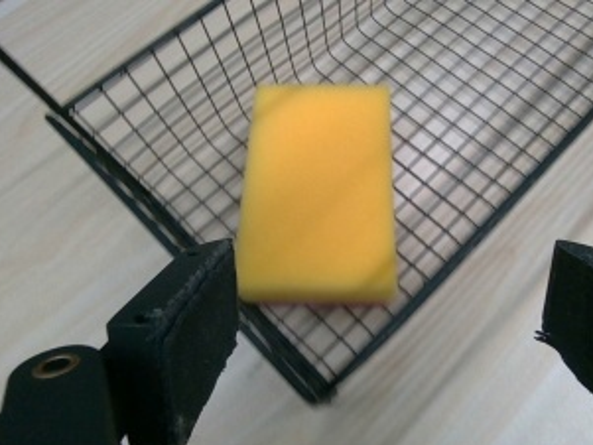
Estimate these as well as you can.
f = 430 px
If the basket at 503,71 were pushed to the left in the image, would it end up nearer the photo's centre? Yes.
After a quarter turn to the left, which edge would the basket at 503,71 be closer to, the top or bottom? Top.
